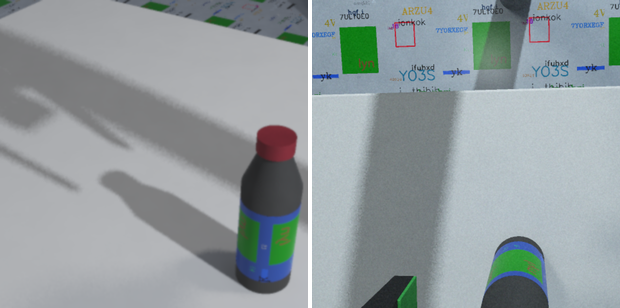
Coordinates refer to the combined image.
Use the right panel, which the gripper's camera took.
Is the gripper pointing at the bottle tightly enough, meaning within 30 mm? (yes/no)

no

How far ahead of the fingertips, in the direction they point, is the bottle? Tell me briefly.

133 mm or so.

